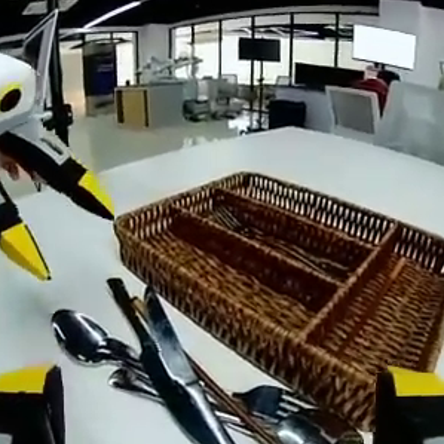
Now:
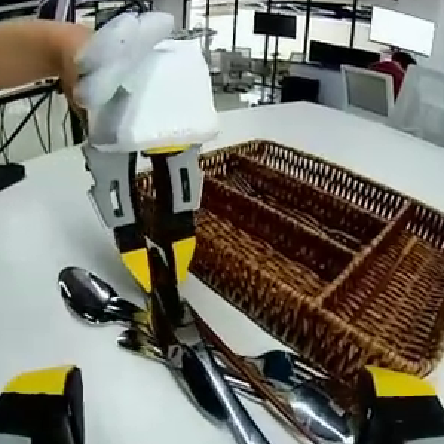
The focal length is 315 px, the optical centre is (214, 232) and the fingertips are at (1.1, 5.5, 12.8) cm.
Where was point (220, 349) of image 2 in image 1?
[209, 386]
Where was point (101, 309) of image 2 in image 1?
[94, 350]
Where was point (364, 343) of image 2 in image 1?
[348, 375]
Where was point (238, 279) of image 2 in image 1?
[223, 316]
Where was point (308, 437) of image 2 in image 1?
out of view
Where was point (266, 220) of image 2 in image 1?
[251, 255]
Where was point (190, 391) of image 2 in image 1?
[183, 426]
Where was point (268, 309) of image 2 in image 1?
[254, 344]
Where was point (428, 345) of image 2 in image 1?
[419, 368]
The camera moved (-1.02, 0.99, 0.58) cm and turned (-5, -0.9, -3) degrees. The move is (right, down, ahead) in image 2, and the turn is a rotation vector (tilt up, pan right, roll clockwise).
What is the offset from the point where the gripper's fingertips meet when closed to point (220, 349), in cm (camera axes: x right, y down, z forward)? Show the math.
Match in image 1: (209, 386)
Lens distortion: too large to triangulate
Estimated depth ~ 22.1 cm
Right of the camera ~ 0.5 cm
Down from the camera ~ 8.7 cm
Offset = (right, down, depth) - fingertips = (0.5, 8.7, 22.1) - (1.1, 5.5, 12.8) = (-0.6, 3.2, 9.3) cm
Between the fingers? no
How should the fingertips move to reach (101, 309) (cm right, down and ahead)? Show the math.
Match in image 1: (94, 350)
Lens distortion: too large to triangulate
Estimated depth ~ 24.1 cm
Right of the camera ~ -9.2 cm
Down from the camera ~ 6.3 cm
Offset = (right, down, depth) - fingertips = (-9.2, 6.3, 24.1) - (1.1, 5.5, 12.8) = (-10.3, 0.8, 11.3) cm
Between the fingers? no
